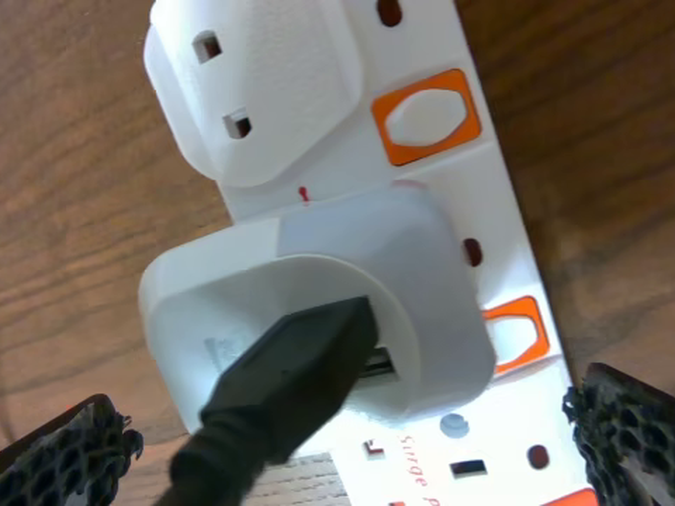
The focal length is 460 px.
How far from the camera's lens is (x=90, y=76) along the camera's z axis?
5.57 inches

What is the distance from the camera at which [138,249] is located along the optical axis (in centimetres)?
15.4

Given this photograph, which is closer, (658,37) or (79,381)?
(658,37)

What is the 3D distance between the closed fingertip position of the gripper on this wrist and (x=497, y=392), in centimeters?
4.2

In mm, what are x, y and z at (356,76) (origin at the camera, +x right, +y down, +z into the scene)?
(4, -37, 95)

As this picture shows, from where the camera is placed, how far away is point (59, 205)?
0.517 ft

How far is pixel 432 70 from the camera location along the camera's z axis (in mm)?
97

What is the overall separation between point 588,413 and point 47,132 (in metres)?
0.175

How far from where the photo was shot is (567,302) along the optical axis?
0.409 feet

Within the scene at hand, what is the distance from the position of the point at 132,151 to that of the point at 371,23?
0.296 feet

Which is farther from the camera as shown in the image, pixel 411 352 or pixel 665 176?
pixel 665 176

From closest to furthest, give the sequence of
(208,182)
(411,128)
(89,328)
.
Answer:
(411,128) → (208,182) → (89,328)

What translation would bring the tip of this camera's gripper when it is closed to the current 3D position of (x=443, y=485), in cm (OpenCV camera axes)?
(2.9, 2.6, 2.3)

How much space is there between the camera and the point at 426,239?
2.97 inches

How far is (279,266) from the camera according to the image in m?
0.077

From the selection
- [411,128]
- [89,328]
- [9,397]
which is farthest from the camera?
[9,397]

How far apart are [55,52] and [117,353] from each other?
10.5 centimetres

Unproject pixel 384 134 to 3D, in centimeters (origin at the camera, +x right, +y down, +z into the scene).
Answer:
(1.0, -2.6, 9.9)

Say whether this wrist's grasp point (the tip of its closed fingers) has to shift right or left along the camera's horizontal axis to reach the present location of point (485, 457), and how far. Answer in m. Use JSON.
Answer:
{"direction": "right", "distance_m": 0.038}

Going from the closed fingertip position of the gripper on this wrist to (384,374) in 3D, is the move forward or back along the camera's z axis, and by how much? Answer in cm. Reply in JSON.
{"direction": "back", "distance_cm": 1.7}

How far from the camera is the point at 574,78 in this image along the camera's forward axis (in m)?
0.110

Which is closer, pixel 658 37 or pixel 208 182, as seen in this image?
pixel 658 37

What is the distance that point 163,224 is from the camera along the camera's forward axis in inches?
5.88

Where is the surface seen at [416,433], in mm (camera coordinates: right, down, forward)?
(20, 46, 116)

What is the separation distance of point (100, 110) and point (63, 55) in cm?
2.0

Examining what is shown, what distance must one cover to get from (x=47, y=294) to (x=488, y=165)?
0.532 feet

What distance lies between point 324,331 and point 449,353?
2.4cm
